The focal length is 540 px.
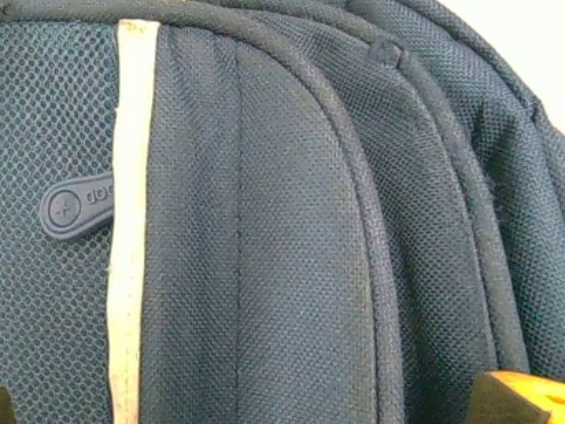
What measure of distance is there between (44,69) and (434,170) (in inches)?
3.59

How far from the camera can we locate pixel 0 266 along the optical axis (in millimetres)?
121

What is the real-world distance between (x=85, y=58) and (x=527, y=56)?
5.85 inches

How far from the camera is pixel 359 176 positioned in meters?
0.113

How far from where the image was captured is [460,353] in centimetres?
11.2

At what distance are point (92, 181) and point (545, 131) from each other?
4.03 inches

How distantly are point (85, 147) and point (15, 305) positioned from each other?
4.0 cm

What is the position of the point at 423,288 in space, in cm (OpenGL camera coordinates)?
(2.9, -1.6, -11.6)

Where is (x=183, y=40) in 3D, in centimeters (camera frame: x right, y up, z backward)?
(-2.3, 3.9, -12.1)

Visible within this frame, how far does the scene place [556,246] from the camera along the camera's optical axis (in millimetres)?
115

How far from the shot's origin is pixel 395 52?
0.121 meters

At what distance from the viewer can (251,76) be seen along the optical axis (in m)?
0.121

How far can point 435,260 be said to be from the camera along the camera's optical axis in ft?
0.376

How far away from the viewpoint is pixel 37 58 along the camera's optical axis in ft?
0.399

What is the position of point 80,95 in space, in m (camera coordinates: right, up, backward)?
(-0.047, 0.027, -0.120)

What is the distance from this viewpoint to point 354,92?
0.409 feet

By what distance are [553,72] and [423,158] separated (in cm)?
10.2
